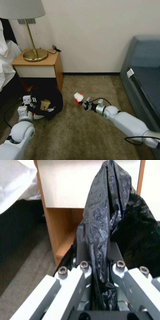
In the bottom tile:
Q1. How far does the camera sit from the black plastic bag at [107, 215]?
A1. 10.9 cm.

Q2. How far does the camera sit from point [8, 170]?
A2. 29.1 cm.

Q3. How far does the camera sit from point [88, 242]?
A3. 10.8 cm.

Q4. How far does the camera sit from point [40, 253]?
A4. 73.0 cm.

